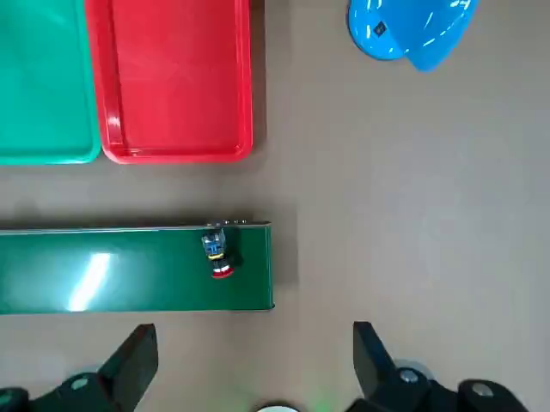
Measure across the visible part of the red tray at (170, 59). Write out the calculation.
Actual span ~ 26.0 cm
Edge pixels: (95, 82), (250, 79)
Span in the image = sqrt((250 - 95)**2 + (82 - 79)**2) = 155 px
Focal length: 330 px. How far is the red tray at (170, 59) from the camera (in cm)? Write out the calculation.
Distance from the camera = focal length * actual span / span in the image = 330 * 26.0 / 155 = 55.4 cm
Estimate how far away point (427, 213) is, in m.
0.621
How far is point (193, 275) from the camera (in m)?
0.579
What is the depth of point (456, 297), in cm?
65.4
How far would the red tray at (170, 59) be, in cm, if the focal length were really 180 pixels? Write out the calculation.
Distance from the camera = focal length * actual span / span in the image = 180 * 26.0 / 155 = 30.2 cm
